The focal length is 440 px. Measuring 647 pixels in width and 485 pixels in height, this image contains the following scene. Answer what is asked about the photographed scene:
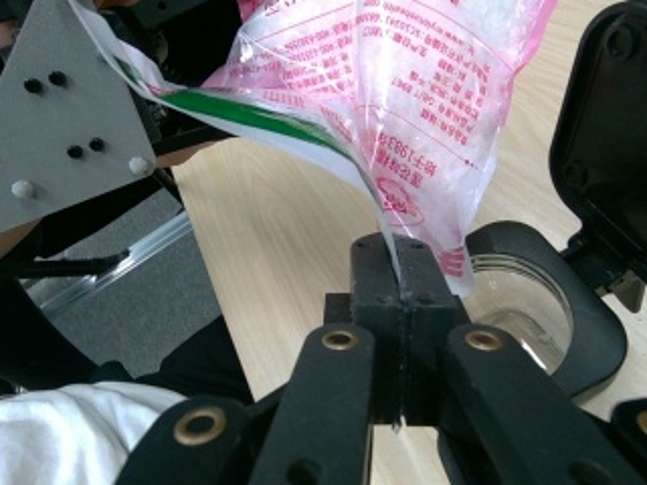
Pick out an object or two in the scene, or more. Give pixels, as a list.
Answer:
- clear jar (528, 294)

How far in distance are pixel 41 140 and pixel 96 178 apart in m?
0.018

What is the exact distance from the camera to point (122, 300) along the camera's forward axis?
136.2 centimetres

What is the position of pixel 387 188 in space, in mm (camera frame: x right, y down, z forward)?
(19, -16, 127)

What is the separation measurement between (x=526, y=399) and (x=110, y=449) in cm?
28.3

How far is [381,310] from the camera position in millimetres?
80

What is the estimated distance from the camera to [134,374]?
1.180 meters

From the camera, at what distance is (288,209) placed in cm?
35.5

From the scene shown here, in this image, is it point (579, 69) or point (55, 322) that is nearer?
point (579, 69)

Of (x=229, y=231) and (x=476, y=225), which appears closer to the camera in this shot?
(x=476, y=225)

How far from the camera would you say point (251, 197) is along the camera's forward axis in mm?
382

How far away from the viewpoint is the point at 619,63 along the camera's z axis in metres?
0.120

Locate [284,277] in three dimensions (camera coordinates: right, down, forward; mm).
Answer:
(-28, 25, 317)

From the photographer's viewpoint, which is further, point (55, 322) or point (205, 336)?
point (55, 322)

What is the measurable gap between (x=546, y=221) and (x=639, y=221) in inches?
5.15

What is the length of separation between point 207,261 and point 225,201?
6.2 centimetres

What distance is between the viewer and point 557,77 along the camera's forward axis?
0.319m

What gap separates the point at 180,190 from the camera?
428 mm
